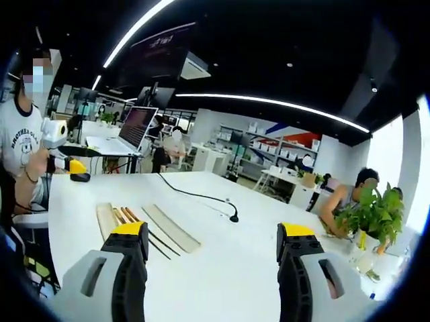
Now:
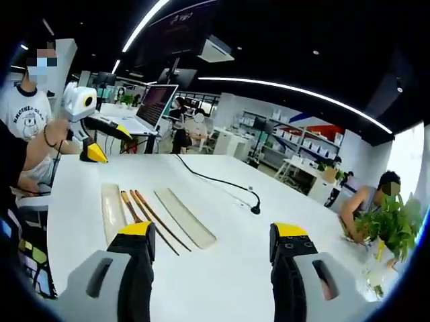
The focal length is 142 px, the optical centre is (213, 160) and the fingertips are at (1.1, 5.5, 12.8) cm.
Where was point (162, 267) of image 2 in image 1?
[156, 269]
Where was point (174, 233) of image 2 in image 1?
[163, 241]
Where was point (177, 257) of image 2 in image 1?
[167, 261]
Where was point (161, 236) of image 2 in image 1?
[152, 244]
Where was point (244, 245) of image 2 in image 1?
[226, 249]
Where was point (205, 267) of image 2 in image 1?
[194, 268]
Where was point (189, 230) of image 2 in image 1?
[176, 238]
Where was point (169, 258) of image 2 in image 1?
[161, 261]
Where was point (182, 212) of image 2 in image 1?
[168, 224]
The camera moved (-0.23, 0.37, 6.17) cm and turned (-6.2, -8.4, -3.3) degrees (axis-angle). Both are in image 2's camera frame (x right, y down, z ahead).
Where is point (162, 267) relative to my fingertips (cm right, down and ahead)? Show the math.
Match in image 1: (156, 269)
Lens distortion: too large to triangulate
Estimated depth ≈ 18.7 cm
Right of the camera ≈ -9.1 cm
Down from the camera ≈ 18.9 cm
From the fingertips = (right, down, depth) - fingertips = (-9.1, 18.9, 18.7) - (1.1, 5.5, 12.8) = (-10.2, 13.4, 5.9) cm
Between the fingers? no
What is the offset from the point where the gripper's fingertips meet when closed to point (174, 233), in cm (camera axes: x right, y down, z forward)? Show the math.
Match in image 1: (163, 241)
Lens distortion: too large to triangulate
Estimated depth ≈ 28.0 cm
Right of the camera ≈ -8.7 cm
Down from the camera ≈ 16.4 cm
From the fingertips = (right, down, depth) - fingertips = (-8.7, 16.4, 28.0) - (1.1, 5.5, 12.8) = (-9.8, 10.9, 15.2) cm
Between the fingers? no
